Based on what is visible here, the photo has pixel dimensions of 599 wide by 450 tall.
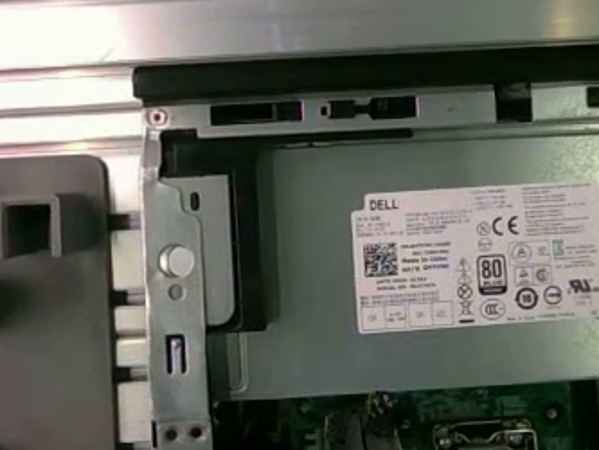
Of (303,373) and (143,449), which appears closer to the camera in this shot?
(303,373)

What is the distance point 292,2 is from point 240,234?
7.99 inches

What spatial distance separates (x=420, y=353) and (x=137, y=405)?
8.22 inches

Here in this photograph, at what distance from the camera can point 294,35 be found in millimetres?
371

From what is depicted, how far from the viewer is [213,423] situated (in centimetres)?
21.1

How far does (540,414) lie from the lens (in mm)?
363

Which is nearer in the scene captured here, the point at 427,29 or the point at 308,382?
the point at 308,382

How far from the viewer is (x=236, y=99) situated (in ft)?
0.679

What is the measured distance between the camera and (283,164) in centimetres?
21.6

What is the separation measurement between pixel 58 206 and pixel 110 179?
0.048m

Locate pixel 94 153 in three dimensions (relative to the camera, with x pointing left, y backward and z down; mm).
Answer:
(108, -375, -38)

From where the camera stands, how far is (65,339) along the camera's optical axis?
37.6cm

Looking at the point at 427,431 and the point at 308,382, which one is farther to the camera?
the point at 427,431

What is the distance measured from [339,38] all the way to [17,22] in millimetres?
171

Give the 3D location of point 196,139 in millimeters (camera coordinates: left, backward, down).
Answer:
(30, -207, -25)

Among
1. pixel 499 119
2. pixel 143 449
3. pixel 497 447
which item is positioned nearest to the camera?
pixel 499 119

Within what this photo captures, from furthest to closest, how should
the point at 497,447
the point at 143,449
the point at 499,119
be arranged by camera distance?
the point at 143,449, the point at 497,447, the point at 499,119

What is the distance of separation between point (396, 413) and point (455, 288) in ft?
0.531

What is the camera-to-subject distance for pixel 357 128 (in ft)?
0.679

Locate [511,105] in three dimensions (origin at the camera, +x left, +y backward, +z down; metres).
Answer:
(-0.063, -0.207, -0.035)

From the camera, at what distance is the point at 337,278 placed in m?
0.219

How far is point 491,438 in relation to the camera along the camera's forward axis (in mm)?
361

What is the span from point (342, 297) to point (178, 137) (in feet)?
0.226
